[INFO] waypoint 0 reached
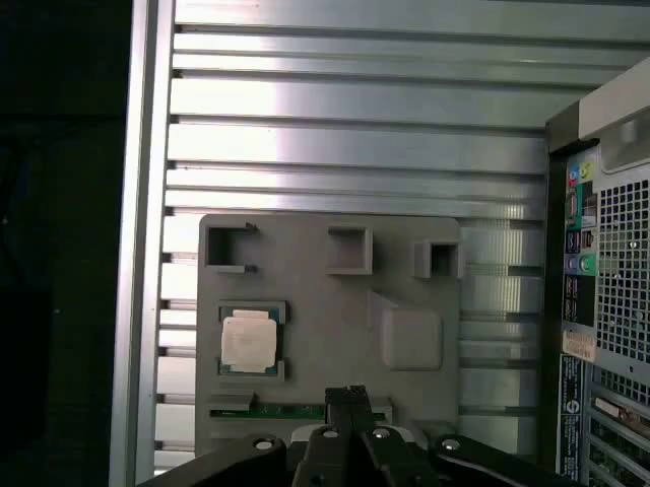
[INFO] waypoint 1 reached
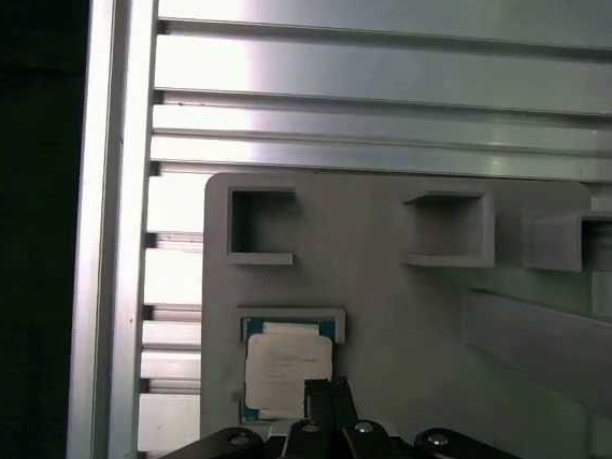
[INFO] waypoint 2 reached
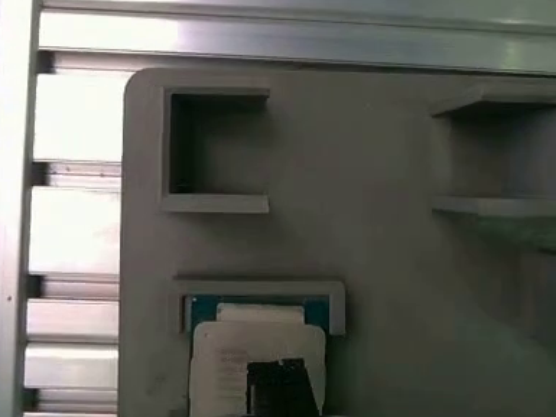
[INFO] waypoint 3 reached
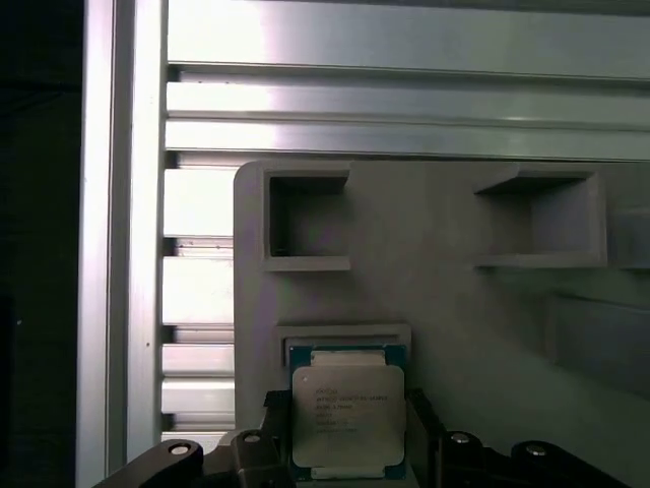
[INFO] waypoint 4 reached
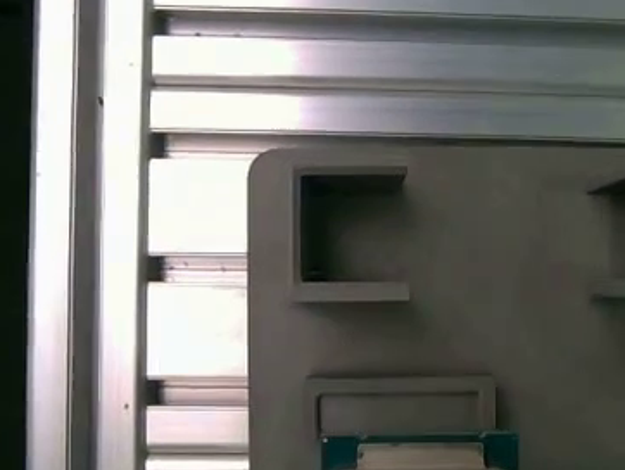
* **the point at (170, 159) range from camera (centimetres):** 22.9
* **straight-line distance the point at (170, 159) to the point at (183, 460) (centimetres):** 9.7
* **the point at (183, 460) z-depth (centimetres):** 22.3
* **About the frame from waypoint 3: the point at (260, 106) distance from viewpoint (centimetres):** 18.6
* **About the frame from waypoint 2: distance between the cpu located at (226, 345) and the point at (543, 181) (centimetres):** 11.3
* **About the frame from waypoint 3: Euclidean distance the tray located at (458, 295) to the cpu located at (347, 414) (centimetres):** 7.3
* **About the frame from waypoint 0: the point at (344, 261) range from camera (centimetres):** 33.5
